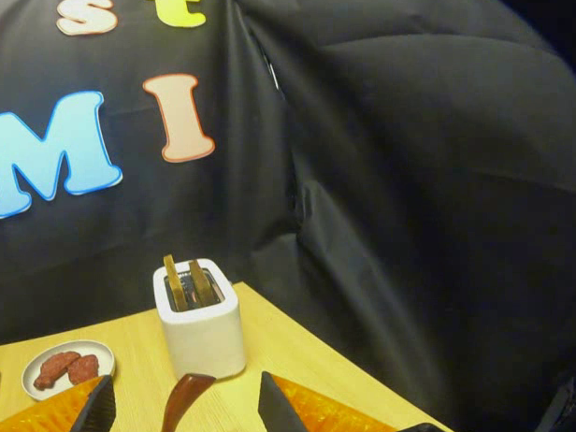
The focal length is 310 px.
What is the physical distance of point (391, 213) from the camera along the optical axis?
805 mm

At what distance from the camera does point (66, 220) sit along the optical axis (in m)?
0.59

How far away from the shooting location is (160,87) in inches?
29.53

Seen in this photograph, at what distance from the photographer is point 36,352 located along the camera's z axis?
0.41 metres

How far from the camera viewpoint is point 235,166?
3.014ft

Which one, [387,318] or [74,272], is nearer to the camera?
[74,272]

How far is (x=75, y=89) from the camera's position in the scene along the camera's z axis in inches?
23.07

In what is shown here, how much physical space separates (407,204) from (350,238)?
23.4cm

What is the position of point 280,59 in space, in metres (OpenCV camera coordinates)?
(0.026, -0.621, 0.929)

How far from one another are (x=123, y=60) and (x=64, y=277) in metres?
0.73

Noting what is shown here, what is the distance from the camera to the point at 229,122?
0.90m

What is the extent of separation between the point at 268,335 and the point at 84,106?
772mm

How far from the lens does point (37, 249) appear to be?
54.1 cm

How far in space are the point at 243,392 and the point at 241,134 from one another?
0.81 meters

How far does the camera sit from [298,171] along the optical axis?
3.320 ft

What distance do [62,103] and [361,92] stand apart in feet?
2.61

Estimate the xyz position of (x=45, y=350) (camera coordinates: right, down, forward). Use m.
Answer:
(-0.474, 0.307, 0.400)

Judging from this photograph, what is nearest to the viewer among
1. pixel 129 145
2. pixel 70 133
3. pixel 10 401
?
pixel 10 401

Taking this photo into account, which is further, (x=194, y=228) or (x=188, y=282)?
(x=194, y=228)

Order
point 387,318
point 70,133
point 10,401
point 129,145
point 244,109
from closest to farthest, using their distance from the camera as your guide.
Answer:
point 10,401, point 70,133, point 129,145, point 387,318, point 244,109

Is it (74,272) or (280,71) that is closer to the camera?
(74,272)

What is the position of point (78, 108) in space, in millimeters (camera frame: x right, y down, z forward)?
(-504, -349, 596)

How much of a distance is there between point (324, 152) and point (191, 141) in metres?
0.41
